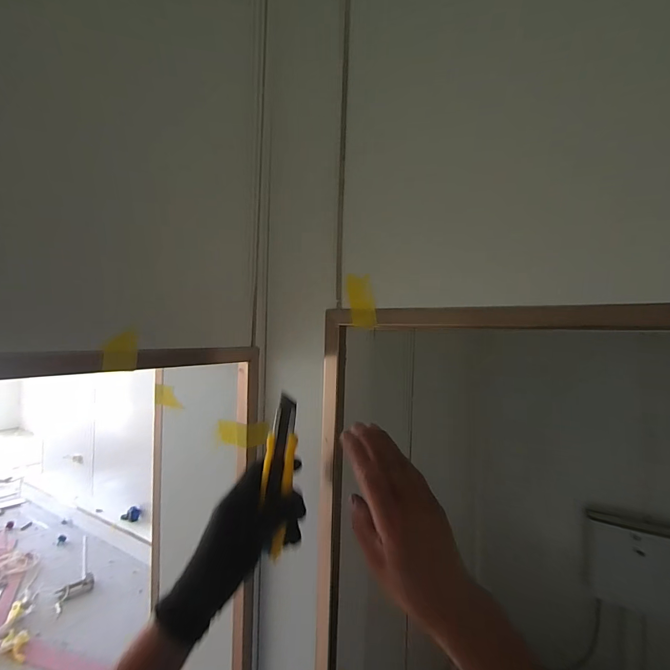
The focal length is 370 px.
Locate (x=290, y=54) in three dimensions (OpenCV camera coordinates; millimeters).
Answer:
(-59, -365, 485)

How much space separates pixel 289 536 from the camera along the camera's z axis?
35.9cm

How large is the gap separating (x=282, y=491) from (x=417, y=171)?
502 mm

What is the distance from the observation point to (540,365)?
5.296ft

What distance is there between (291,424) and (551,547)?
5.529 ft

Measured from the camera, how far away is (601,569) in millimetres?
1427

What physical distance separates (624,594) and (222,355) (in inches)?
71.53

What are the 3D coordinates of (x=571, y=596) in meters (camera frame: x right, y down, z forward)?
(0.930, 1.034, 1.434)

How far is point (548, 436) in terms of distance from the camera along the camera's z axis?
5.250 feet

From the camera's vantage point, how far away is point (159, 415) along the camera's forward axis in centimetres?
55.2

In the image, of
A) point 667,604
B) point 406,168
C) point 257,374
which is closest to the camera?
point 257,374

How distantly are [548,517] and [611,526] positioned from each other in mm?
214

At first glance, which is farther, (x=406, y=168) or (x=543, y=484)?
(x=543, y=484)

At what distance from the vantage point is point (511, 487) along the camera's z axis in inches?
63.87

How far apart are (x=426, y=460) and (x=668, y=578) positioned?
92.1 centimetres

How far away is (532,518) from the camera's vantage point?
1564mm

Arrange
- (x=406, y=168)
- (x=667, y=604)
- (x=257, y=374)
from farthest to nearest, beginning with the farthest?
(x=667, y=604) > (x=406, y=168) > (x=257, y=374)

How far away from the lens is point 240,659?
455 millimetres

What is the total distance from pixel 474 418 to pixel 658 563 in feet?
2.605

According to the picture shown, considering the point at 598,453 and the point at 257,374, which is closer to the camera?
the point at 257,374

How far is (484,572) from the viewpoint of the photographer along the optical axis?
60.54 inches

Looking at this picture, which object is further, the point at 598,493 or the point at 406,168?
the point at 598,493

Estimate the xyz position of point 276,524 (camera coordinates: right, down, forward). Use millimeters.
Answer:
(-56, 182, 350)
